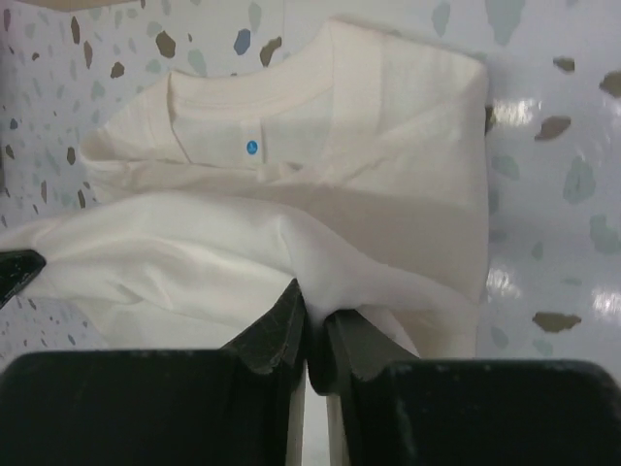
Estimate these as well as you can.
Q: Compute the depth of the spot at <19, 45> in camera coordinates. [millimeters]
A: 363
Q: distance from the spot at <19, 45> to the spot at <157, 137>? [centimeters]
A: 21.0
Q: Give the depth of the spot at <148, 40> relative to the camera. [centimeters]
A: 27.3
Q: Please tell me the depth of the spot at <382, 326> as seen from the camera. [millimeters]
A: 98
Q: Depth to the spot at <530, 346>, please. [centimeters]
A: 19.1
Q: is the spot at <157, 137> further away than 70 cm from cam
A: No.
